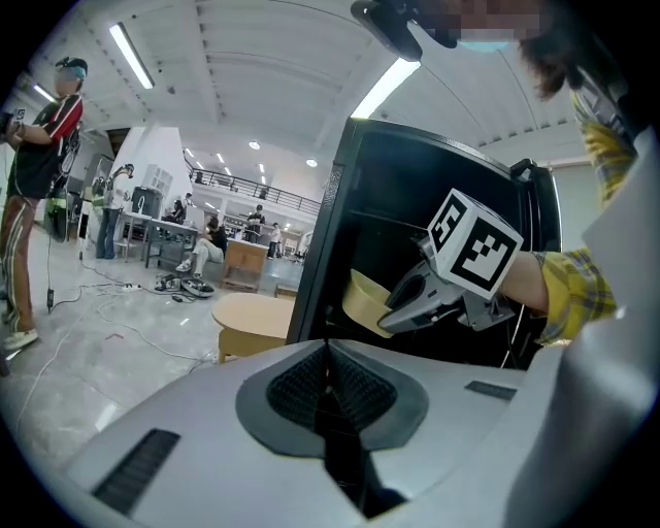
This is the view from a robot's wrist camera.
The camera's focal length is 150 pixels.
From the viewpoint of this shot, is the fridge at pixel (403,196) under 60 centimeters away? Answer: Yes
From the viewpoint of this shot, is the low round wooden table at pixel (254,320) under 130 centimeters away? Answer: Yes
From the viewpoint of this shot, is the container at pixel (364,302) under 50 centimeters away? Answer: Yes
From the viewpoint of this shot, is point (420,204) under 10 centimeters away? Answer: No
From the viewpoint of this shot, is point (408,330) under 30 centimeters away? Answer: Yes
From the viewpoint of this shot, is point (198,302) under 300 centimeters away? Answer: Yes
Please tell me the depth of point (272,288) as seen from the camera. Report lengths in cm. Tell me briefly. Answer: The estimated depth of point (272,288) from the camera is 256.4 centimeters.
